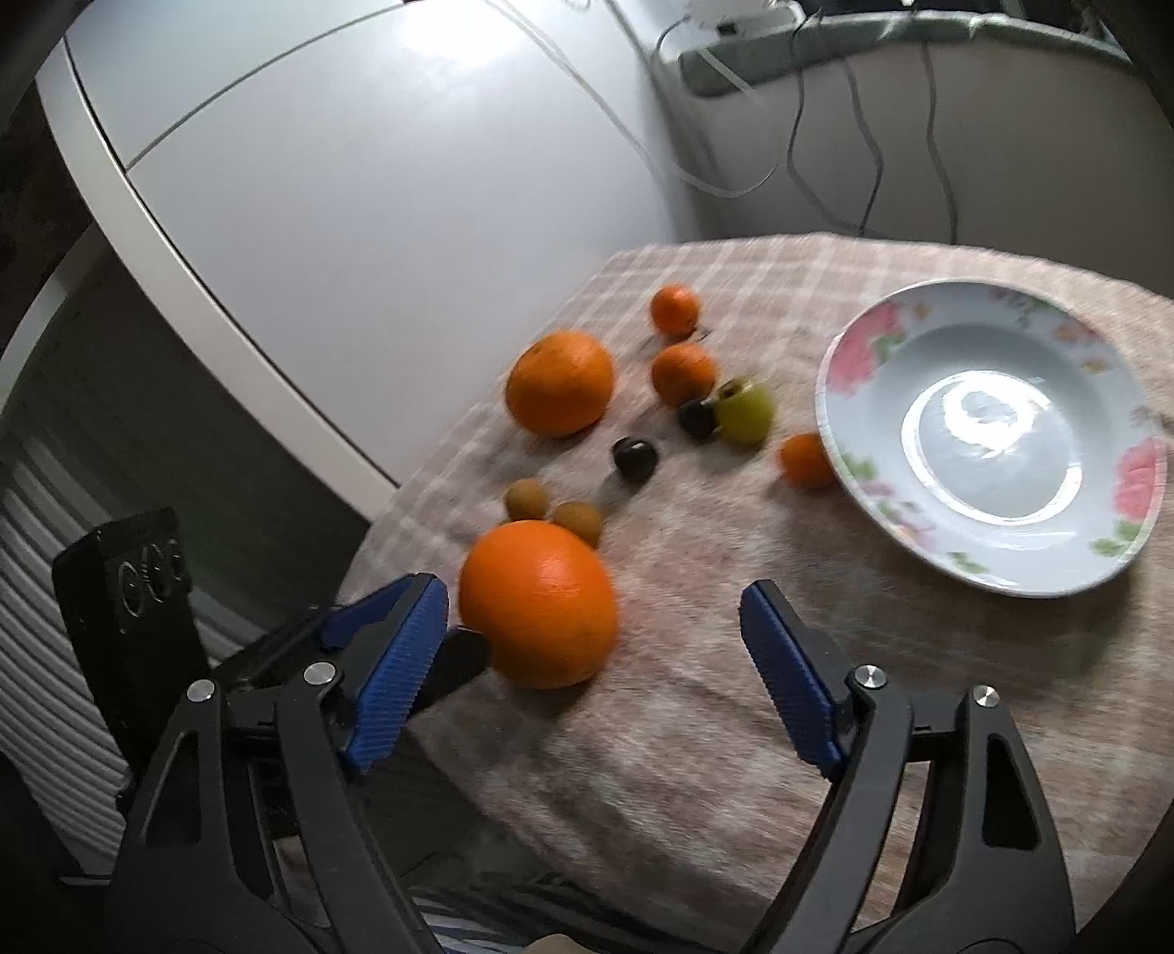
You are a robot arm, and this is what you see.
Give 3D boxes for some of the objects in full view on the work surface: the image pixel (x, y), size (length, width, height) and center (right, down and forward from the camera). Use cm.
1. green fruit: [744, 408], [3.1, 2.1, 2.5], [8.0, -3.1, 21.5] cm
2. dark round fruit: [636, 460], [2.1, 1.5, 1.8], [2.7, -0.8, 23.7] cm

